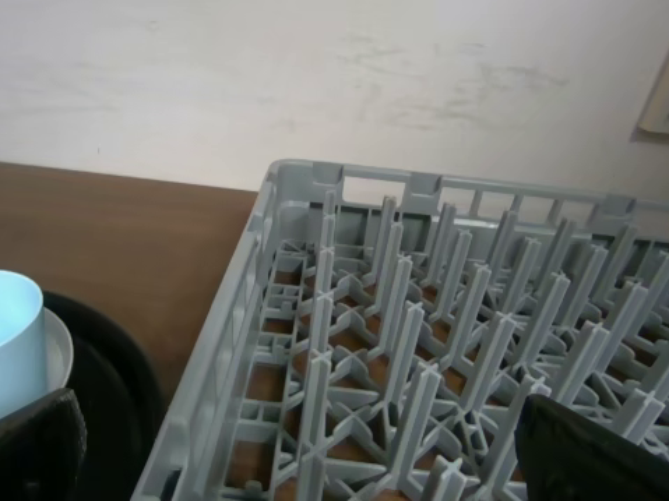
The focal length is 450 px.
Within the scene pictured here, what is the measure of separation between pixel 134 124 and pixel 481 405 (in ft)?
1.76

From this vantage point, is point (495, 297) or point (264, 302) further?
point (495, 297)

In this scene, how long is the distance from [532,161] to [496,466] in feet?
1.45

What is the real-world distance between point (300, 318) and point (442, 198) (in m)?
0.21

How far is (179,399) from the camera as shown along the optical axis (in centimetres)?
17.8

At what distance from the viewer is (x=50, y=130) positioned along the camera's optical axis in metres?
0.60

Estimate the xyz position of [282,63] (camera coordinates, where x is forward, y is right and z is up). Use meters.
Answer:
(0.547, -0.064, 0.228)

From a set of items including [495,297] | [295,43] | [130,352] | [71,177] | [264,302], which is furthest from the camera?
[71,177]

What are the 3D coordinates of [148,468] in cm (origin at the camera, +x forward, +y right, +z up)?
(15.3, -6.5, -7.6)

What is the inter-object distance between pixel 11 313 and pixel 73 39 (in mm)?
442

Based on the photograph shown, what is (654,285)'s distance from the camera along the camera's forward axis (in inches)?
15.46

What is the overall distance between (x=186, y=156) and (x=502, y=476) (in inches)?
20.67

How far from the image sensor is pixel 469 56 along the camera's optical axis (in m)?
0.54

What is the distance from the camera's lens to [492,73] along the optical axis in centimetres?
54.7

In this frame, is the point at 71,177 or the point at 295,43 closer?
the point at 295,43

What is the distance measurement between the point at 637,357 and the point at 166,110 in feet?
1.88

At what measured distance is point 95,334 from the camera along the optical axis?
0.32 meters

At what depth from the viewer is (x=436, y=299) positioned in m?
0.41

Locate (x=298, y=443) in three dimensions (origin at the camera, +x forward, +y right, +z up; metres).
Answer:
(0.264, -0.022, -0.113)

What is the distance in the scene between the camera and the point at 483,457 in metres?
0.28

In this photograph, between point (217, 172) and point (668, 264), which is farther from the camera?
point (217, 172)

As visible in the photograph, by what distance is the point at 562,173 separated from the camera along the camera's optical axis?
604mm

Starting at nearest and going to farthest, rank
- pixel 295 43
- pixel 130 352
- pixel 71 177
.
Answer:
pixel 130 352, pixel 295 43, pixel 71 177
